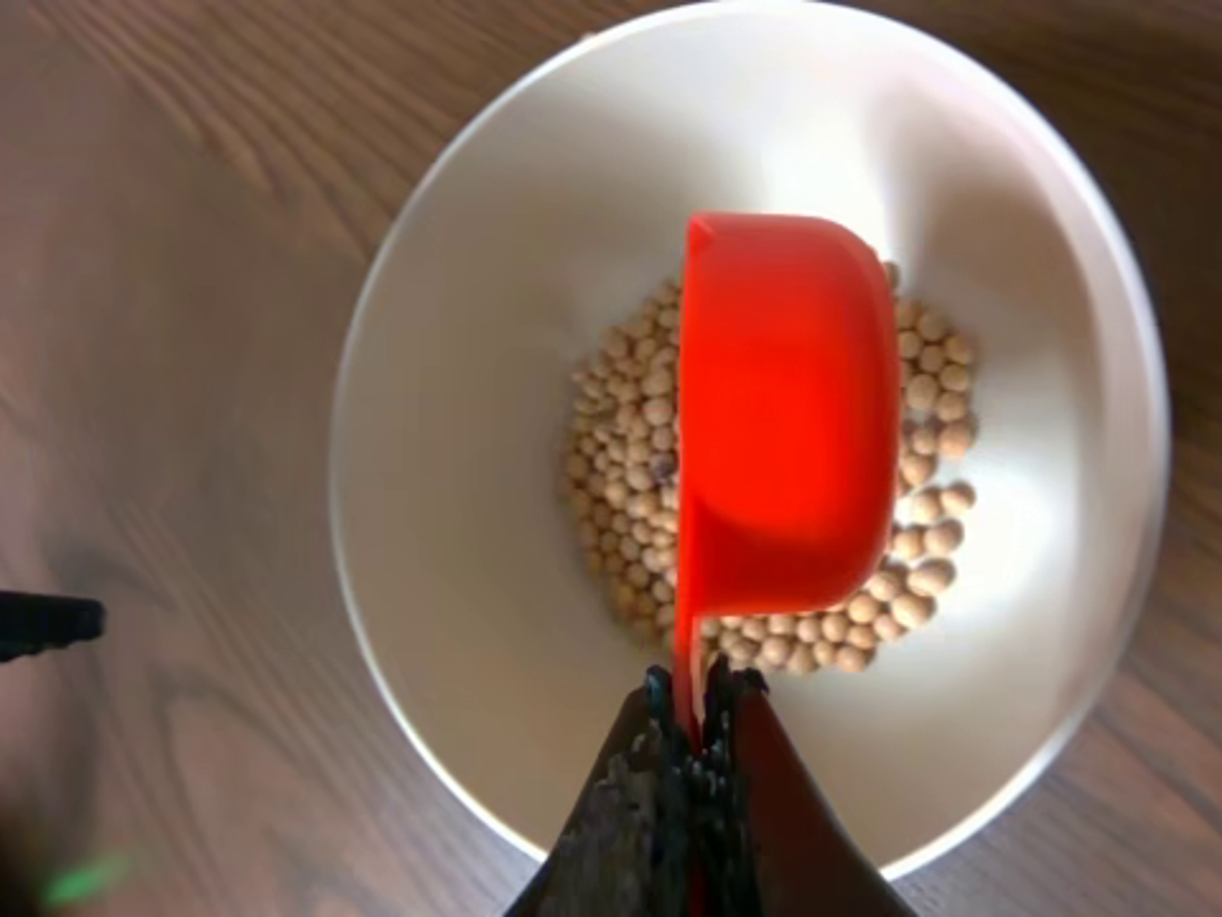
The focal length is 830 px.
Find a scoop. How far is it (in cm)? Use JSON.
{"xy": [790, 357], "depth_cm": 9.4}
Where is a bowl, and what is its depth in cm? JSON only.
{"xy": [734, 105], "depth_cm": 17.4}
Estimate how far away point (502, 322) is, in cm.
21.2
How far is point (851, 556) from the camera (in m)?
0.097
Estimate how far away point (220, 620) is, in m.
0.359
